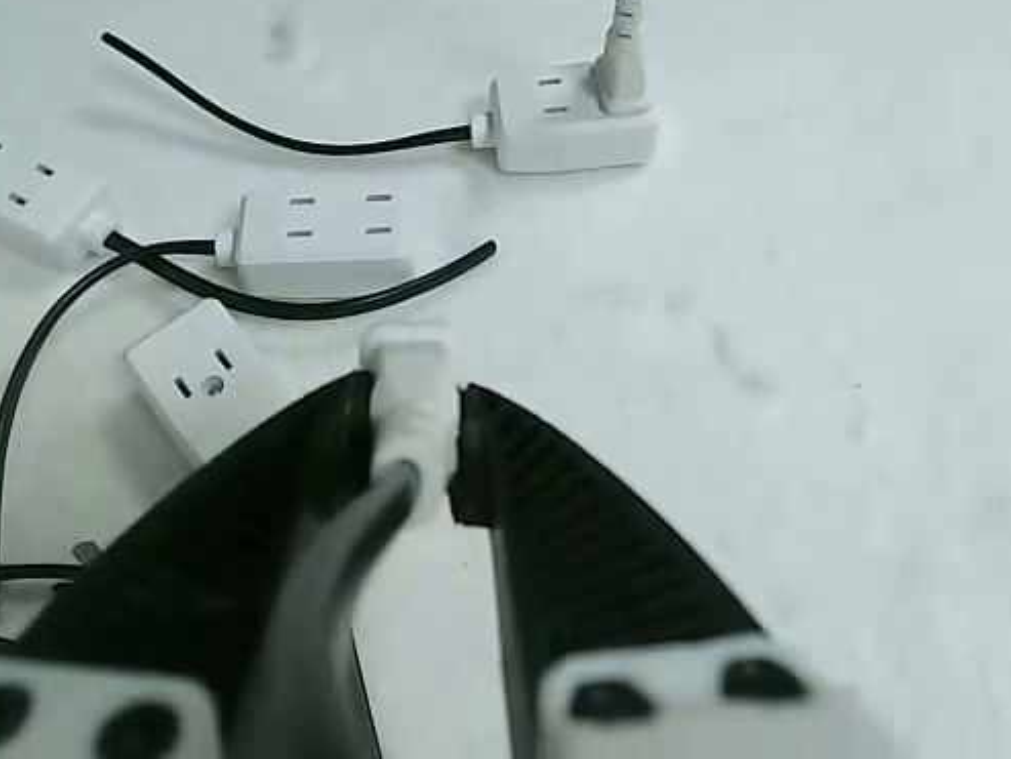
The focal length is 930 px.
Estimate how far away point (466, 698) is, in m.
0.206
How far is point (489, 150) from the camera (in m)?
0.295
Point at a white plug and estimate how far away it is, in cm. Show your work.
Location: (39, 206)
Endpoints: (6, 242), (44, 156)
Span in pixels = √((44 - 6)² + (242 - 156)²) = 94 px
True span ≈ 2.8 cm
Distance = focal length · true span / span in pixels = 930 · 2.8 / 94 = 27.7 cm
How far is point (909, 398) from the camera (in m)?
0.237
